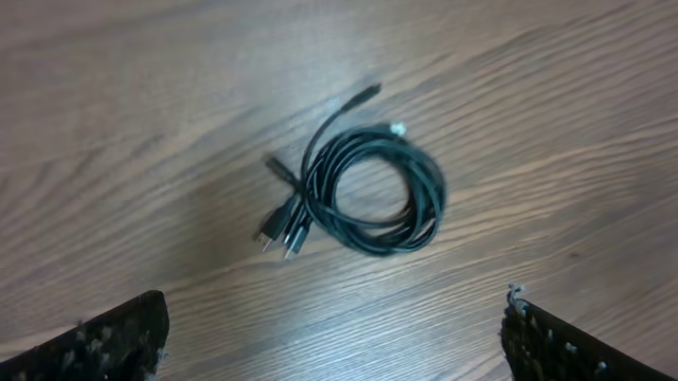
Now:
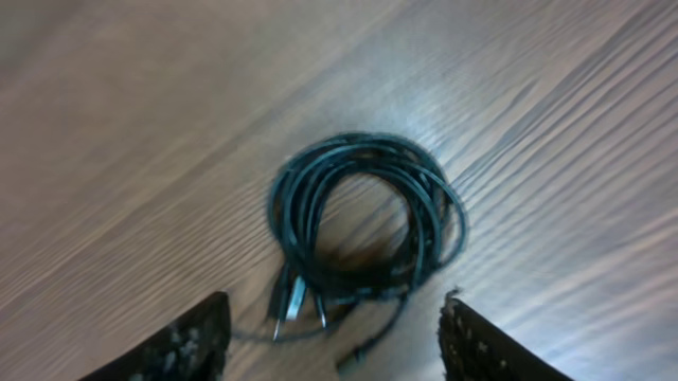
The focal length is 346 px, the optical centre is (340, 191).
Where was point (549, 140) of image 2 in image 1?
[450, 97]
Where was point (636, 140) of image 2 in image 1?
[501, 117]
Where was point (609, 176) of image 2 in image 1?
[479, 136]
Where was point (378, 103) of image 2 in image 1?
[339, 21]
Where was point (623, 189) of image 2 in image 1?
[484, 148]
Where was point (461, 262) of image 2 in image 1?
[364, 167]
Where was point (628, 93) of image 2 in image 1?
[506, 84]
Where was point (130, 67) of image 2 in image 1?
out of view
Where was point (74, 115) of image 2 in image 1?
out of view
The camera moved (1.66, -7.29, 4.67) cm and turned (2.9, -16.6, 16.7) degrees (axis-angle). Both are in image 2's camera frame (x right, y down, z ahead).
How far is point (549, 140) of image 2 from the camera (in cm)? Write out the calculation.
Match in image 1: (450, 97)
Lens distortion: small
With the camera's turn undone = (450, 97) rotated by (-2.9, 16.6, -16.7) degrees = (535, 58)
Parallax in y = 58 - 140 = -82 px
Pixels from centre = 58 - 191 = -133 px
Depth = (focal length × move down - pixels from centre × move ahead) / parallax = (346 × (-7.29) - (-133) × 4.67) / (-82) = (-2522.34 - (-621.11)) / (-82) = -1901.23 / (-82) = 23.2 cm
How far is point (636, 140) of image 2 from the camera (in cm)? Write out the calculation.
Match in image 1: (501, 117)
Lens distortion: small
With the camera's turn undone = (501, 117) rotated by (-2.9, 16.6, -16.7) degrees = (607, 56)
Parallax in y = 56 - 140 = -84 px
Pixels from centre = 56 - 191 = -135 px
Depth = (focal length × move down - pixels from centre × move ahead) / parallax = (346 × (-7.29) - (-135) × 4.67) / (-84) = (-2522.34 - (-630.45)) / (-84) = -1891.89 / (-84) = 22.5 cm
